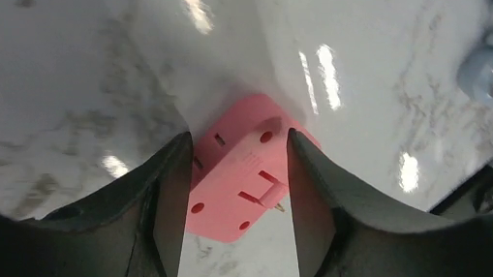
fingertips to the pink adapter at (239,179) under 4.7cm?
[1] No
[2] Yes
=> 2
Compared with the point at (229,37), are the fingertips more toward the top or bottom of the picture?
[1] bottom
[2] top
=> 1
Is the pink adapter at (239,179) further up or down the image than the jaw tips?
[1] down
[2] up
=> 1
